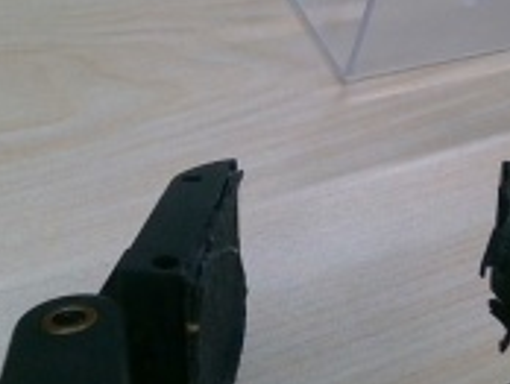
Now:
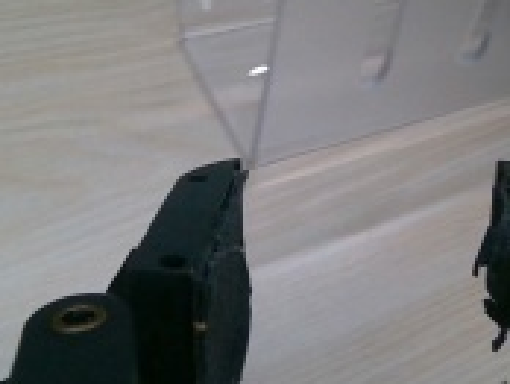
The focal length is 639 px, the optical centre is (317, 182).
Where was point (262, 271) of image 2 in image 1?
[352, 178]
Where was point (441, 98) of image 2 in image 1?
out of view
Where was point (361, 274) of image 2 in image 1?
[453, 186]
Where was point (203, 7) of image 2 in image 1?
out of view
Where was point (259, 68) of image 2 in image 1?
out of view
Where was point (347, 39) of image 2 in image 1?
out of view
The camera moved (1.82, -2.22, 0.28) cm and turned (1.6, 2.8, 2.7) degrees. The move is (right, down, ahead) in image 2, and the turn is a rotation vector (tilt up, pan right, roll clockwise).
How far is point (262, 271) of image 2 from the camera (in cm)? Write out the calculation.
Match in image 1: (352, 178)
Lens distortion: small
With the camera's turn undone = (352, 178) rotated by (-1.6, -2.8, -2.7) degrees = (321, 195)
Disparity in y = 195 − 271 = -76 px
Pixels from centre = 195 − 182 = 13 px
Depth = (focal length × move down − pixels from centre × move ahead) / disparity = (639 × (-2.22) − 13 × 0.28) / (-76) = (-1418.58 − 3.64) / (-76) = -1422.22 / (-76) = 18.7 cm
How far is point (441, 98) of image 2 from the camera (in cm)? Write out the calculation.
Match in image 1: out of view, so can't triangulate
Estimated depth ≈ 22.6 cm
